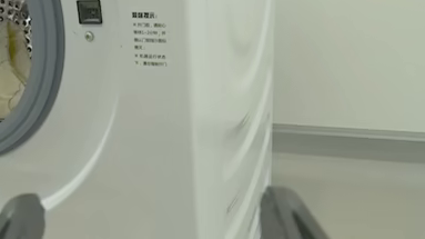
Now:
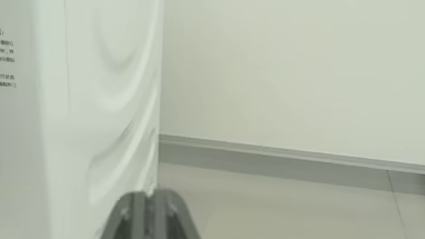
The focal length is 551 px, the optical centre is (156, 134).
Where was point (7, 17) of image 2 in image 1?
[160, 2]
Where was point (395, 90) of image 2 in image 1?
out of view
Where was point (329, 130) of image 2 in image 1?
out of view
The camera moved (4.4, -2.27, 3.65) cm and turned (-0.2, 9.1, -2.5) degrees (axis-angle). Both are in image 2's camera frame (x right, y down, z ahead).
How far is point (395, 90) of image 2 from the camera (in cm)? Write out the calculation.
In image 1: out of view, so can't triangulate
Depth ≈ 103.2 cm
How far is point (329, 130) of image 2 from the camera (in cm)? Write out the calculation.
In image 1: out of view, so can't triangulate
Depth ≈ 108.7 cm
